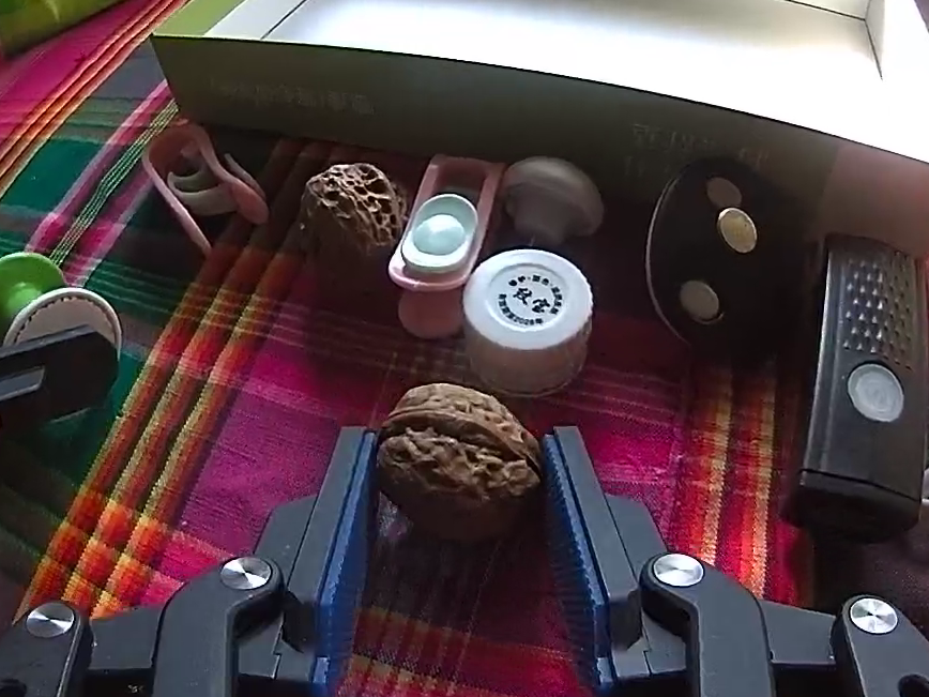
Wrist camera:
Suppose scene points in front of the lens get negative z values. Which object's z is the minimum of the two, the black remote or the pink clip? Answer: the pink clip
Hit the pink clip sideways toward the nearest side edge of the frame. Which way is that, right or left? Answer: left
If a text caption were centered exactly between the white cap at 528,314 and the black disc, on which side of the caption would the white cap at 528,314 be: left or right? Answer: left
Taking horizontal pixel position as a number rising toward the right, does the pink clip score higher than the white cap at 528,314? Answer: no
Which of the black remote or the grey knob could be slid left, as the camera sees it, without getting any closer to the other? Answer: the grey knob
If the image is cropped to the columns between its right edge and the grey knob's center, is the black disc's center inside the crop? Answer: yes
